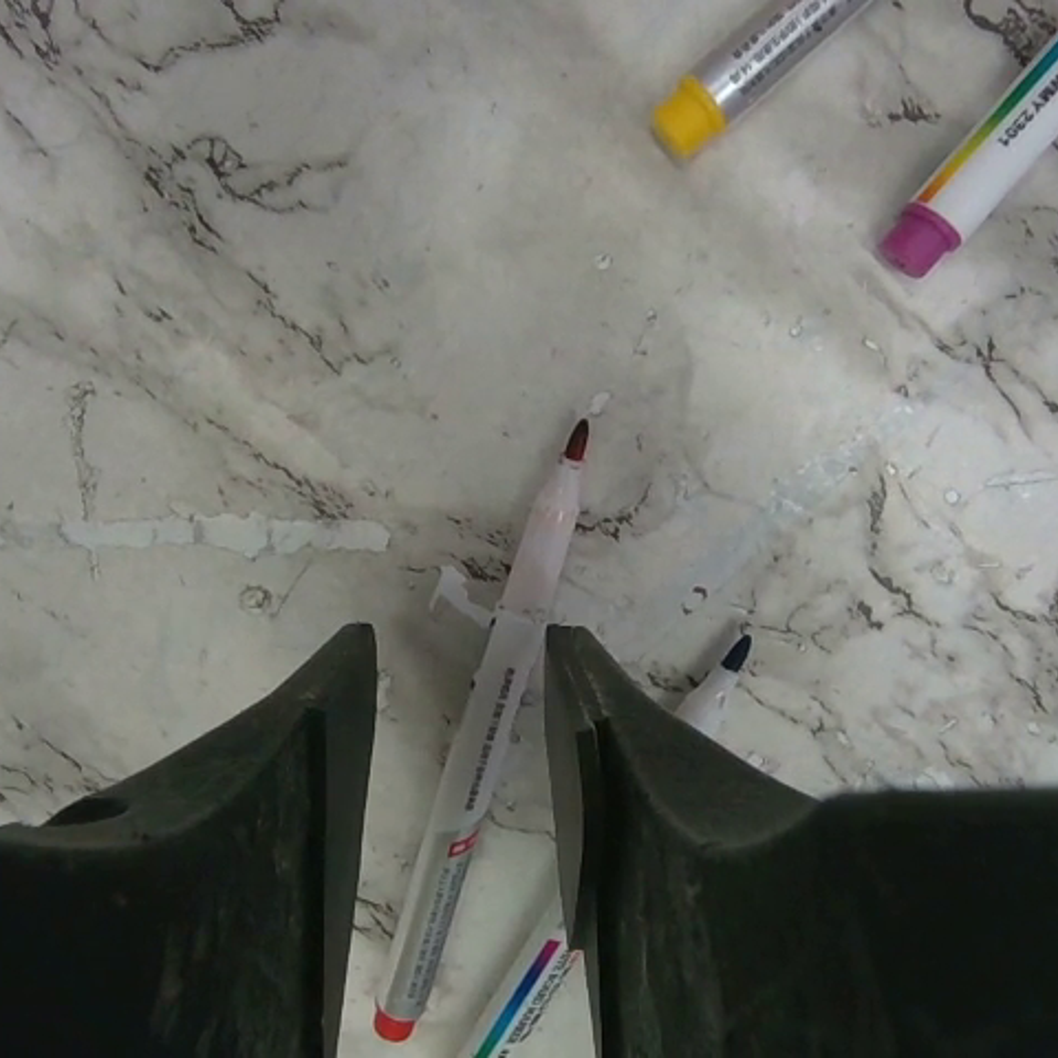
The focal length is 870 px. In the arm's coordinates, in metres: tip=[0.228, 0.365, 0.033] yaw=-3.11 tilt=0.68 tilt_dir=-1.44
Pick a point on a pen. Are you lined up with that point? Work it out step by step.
Pen: pixel (523, 611)
Where the gripper would land if lowered straight down: (469, 613)
Gap right in the picture ≈ 0.010 m
Gap up in the picture ≈ 0.003 m
Picture right, in the arm's axes = (cos(yaw), sin(yaw)) = (cos(-3.11), sin(-3.11)) = (-1.000, -0.032)
Picture up, in the arm's axes = (-sin(yaw), cos(yaw)) = (0.032, -1.000)
Move = gap right × picture right + gap up × picture up = 0.010 × (-1.000, -0.032) + 0.003 × (0.032, -1.000) = (-0.010, -0.003) m
Target = tip + move = (0.228, 0.365) + (-0.010, -0.003) = (0.218, 0.362) m
Length of the move = √((-0.010)² + (-0.003)²) = 0.010 m
Lined up (within 0.02 m)? 0.010 < 0.02, so yes
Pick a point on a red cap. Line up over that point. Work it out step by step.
Red cap: pixel (400, 1026)
Where the gripper would land if lowered straight down: (469, 613)
Gap right in the picture ≈ -0.016 m
Gap up in the picture ≈ -0.092 m
Picture right, in the arm's axes = (cos(yaw), sin(yaw)) = (cos(-3.11), sin(-3.11)) = (-1.000, -0.032)
Picture up, in the arm's axes = (-sin(yaw), cos(yaw)) = (0.032, -1.000)
Move = gap right × picture right + gap up × picture up = -0.016 × (-1.000, -0.032) + (-0.092) × (0.032, -1.000) = (0.013, 0.093) m
Target = tip + move = (0.228, 0.365) + (0.013, 0.093) = (0.241, 0.458) m
Length of the move = √(0.013² + 0.093²) = 0.094 m
Lined up before moving (within 0.02 m)? 0.094 ≥ 0.02, so no
